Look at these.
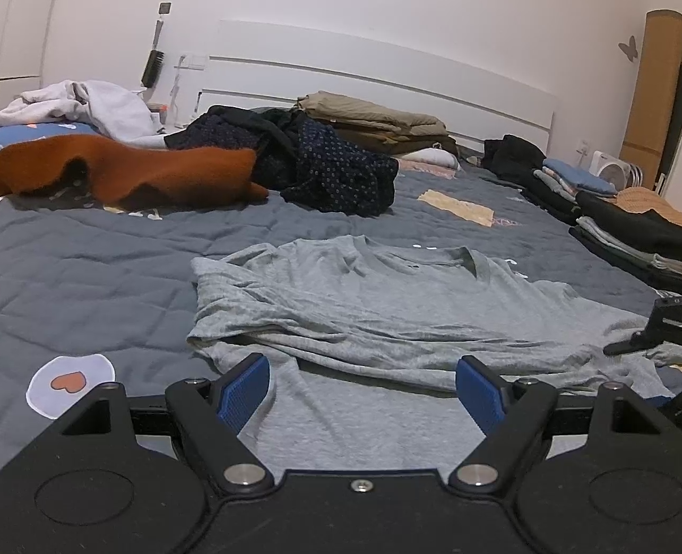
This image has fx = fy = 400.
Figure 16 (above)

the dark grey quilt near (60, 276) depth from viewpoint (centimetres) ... 32.6
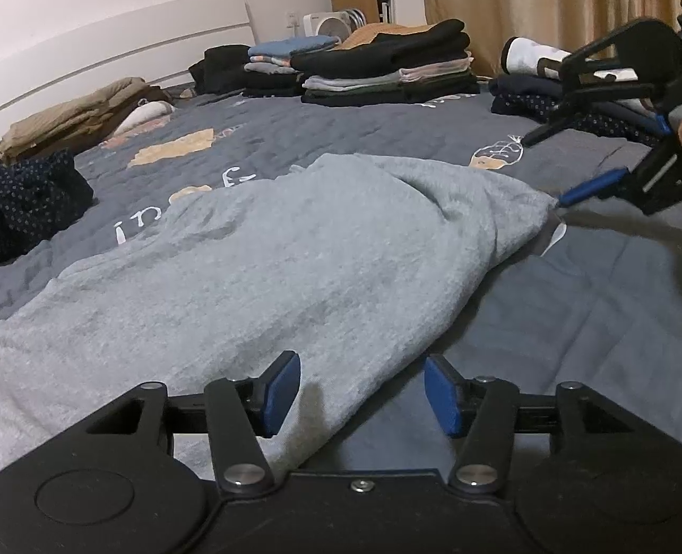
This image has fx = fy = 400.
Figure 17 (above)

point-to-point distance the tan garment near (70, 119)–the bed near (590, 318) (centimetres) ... 144.9
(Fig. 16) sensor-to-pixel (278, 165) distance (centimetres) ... 72.3
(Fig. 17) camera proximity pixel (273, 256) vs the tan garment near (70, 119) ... pixel (273, 256)
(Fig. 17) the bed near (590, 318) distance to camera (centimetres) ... 19.7
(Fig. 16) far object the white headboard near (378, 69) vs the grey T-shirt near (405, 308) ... white headboard
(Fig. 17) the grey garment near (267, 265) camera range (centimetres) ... 25.1
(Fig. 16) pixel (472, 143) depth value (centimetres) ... 174.8
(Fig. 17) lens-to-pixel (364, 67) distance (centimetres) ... 70.2
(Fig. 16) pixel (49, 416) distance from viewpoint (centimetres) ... 18.7
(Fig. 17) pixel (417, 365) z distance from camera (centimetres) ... 18.9
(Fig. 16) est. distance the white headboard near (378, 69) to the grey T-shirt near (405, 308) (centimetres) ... 156.0
